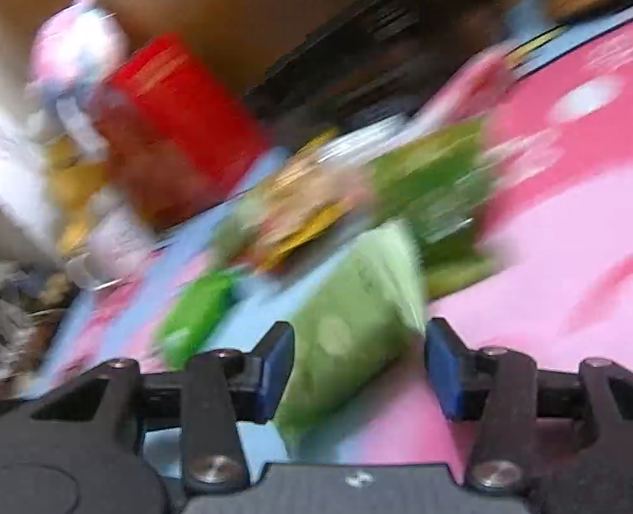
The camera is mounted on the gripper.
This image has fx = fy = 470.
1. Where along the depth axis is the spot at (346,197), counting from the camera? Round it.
The depth is 25 cm.
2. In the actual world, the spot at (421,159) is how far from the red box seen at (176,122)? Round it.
That's roughly 37 cm.
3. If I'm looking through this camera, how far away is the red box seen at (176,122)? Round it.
Close to 51 cm.
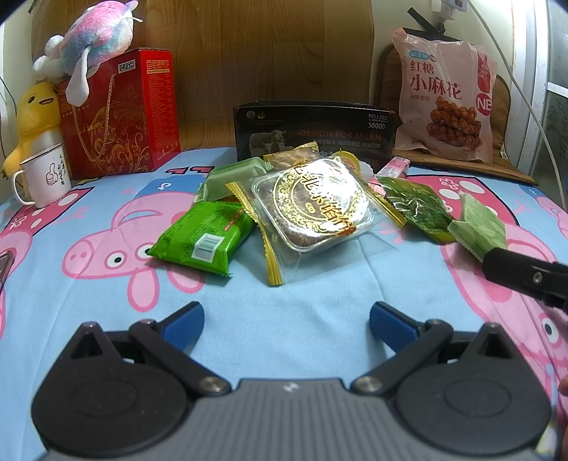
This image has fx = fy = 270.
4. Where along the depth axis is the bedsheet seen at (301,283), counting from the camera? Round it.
The depth is 17 cm.
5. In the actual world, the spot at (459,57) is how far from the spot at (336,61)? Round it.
That's roughly 24 cm.
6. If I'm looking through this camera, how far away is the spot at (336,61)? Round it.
Close to 38 cm.
